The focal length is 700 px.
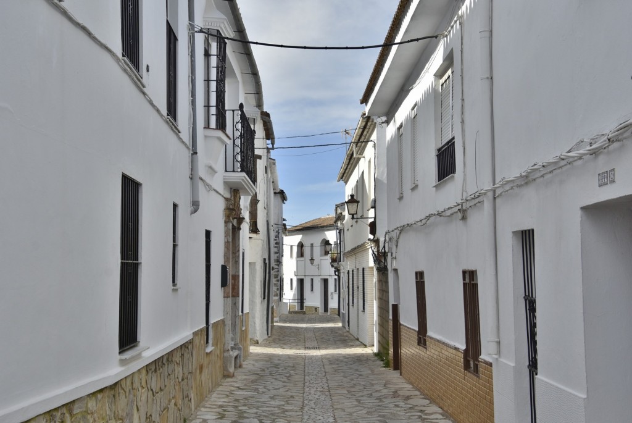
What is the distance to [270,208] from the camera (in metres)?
29.1

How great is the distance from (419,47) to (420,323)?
4.63 metres

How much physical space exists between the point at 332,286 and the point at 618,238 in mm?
43658

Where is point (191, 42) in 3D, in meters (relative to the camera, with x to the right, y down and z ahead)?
(-1.75, -2.37, 9.87)

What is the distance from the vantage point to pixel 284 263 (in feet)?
180

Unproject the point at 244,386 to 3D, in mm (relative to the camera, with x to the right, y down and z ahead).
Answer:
(-1308, 3215, 12883)

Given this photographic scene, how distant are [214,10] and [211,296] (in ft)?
15.6

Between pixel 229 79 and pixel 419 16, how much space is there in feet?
20.0

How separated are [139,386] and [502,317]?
376cm

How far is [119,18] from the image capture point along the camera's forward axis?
237 inches

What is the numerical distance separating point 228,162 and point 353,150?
9.11 meters

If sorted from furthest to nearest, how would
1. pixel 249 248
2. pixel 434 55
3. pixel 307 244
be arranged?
pixel 307 244 → pixel 249 248 → pixel 434 55

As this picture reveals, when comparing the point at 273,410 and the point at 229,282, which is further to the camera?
the point at 229,282

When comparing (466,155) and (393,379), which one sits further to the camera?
(393,379)

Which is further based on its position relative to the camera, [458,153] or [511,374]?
[458,153]

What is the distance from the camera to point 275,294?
39.4 metres

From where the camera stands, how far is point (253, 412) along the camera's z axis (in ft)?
33.8

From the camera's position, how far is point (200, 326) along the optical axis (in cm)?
1081

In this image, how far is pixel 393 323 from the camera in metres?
14.8

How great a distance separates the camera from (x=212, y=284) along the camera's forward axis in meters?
12.1

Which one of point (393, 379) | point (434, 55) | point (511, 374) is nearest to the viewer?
point (511, 374)

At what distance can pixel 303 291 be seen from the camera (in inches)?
2068

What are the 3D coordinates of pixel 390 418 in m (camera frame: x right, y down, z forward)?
(1.03, 2.85, 9.66)
